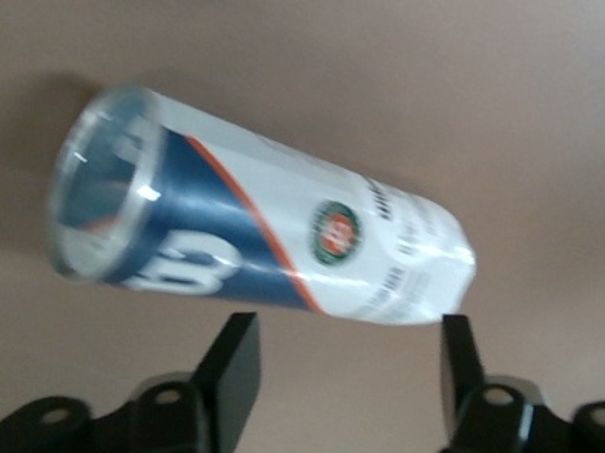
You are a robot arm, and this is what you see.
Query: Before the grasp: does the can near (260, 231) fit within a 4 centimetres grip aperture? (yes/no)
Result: no
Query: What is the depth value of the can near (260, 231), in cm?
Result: Looks like 23.5 centimetres.
